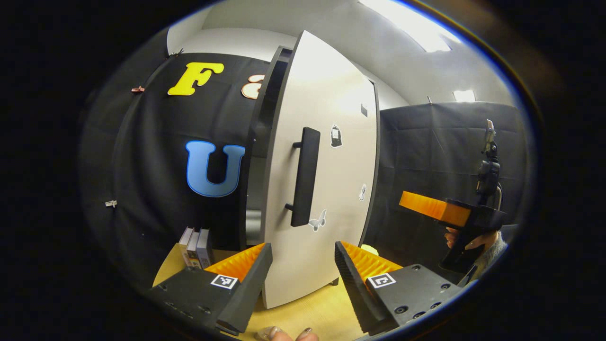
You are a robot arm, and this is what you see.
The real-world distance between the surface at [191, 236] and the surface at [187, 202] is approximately 30 cm.
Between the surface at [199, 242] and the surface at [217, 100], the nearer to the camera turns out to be the surface at [199, 242].
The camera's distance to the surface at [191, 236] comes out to 37 cm.
